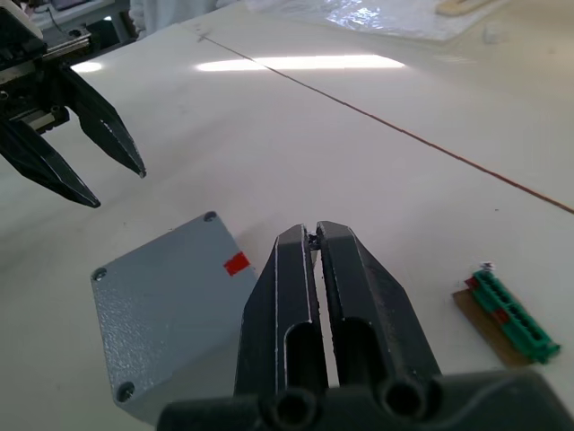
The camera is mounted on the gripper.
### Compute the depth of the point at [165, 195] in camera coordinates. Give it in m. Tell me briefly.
0.287 m from the camera.

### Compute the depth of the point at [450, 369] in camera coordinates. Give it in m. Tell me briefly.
0.164 m from the camera.

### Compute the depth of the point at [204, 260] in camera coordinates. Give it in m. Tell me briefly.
0.157 m from the camera.

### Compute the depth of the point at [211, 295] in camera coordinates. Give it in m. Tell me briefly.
0.144 m from the camera.

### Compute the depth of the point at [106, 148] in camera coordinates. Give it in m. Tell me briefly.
0.208 m from the camera.

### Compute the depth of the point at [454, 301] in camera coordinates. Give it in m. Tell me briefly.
0.190 m from the camera.

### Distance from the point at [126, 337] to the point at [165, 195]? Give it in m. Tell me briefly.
0.169 m or so.

